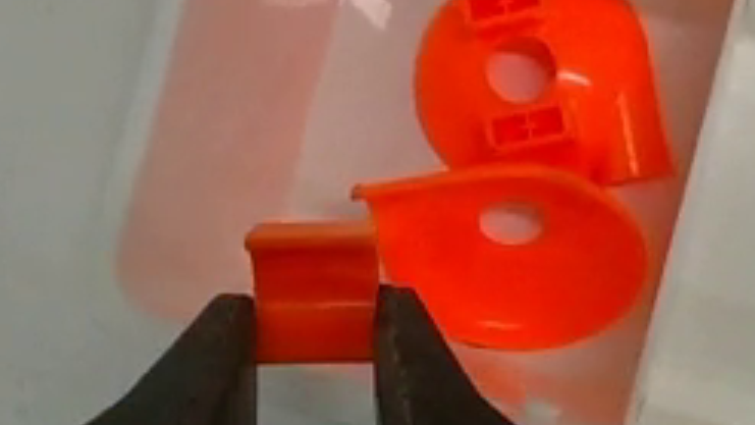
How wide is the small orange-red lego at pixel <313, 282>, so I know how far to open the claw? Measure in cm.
approximately 1.5 cm
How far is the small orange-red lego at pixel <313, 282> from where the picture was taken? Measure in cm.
approximately 15.0 cm
